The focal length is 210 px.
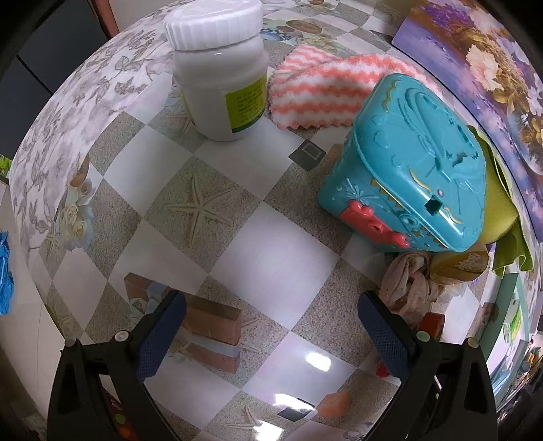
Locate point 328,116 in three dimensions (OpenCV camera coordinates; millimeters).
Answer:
(49, -98, 151)

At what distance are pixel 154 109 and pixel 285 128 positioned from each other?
0.422ft

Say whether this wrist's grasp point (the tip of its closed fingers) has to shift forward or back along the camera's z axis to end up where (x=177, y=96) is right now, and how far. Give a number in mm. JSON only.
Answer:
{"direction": "forward", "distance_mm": 24}

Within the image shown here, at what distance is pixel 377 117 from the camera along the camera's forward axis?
62 millimetres

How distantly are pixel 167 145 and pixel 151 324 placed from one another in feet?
0.456

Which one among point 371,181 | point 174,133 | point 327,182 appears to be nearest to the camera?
point 371,181

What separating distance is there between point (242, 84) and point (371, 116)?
0.235 ft

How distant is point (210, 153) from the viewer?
0.482ft

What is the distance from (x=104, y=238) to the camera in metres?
0.132

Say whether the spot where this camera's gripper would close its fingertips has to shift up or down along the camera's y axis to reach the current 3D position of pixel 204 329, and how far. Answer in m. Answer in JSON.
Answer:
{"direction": "down", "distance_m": 0.032}

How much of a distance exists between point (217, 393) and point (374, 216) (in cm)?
16.3

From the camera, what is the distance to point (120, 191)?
0.454 ft

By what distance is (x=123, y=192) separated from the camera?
5.45 inches

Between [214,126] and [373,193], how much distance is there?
10.9 centimetres

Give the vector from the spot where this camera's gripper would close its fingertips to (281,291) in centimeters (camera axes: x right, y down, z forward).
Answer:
(0.8, 0.4, 0.5)

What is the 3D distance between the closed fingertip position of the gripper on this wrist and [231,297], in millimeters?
27

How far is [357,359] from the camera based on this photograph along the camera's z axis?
130mm

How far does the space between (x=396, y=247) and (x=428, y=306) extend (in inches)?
3.53

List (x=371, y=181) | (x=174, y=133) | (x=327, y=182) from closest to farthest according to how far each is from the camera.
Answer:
(x=371, y=181) → (x=327, y=182) → (x=174, y=133)

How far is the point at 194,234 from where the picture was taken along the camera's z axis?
0.137 m

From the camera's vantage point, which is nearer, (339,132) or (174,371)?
(174,371)

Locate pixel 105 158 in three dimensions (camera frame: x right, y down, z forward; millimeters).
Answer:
(-156, -71, 142)

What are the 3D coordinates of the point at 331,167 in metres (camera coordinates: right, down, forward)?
(0.047, -0.051, 0.151)

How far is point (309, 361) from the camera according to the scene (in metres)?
0.129

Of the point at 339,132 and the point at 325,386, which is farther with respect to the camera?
the point at 339,132

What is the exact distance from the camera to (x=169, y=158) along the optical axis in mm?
144

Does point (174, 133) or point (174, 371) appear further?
point (174, 133)
